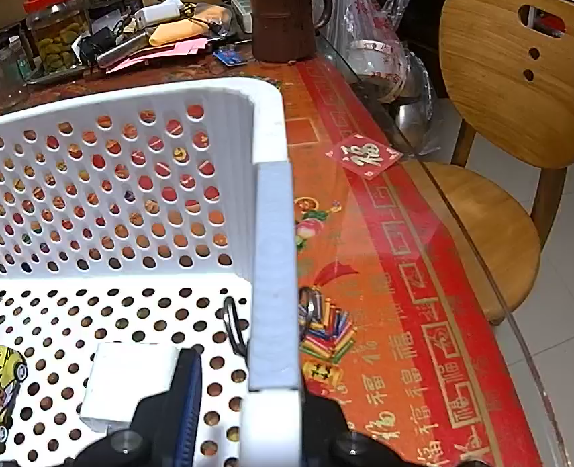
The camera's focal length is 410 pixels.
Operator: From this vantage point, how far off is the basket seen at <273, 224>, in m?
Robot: ~0.105 m
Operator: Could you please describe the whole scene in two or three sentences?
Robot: A white perforated basket holding a yellow toy car and a white block-like object sits on a table covered in red and orange with gold Chinese characters. Behind it are a jar, a dark brown mug-like container and assorted clutter, with plastic bags nearby. A wooden chair stands beside the table on a light tiled floor.
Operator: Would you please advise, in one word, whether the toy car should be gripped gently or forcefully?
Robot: Gently
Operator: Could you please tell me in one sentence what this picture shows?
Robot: A white plastic basket with holes in it stands on a table with a red, festively patterned covering, with dark gripper fingers at the bottom of the view and a wooden chair to the right.
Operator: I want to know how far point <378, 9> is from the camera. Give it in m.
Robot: ~0.746 m
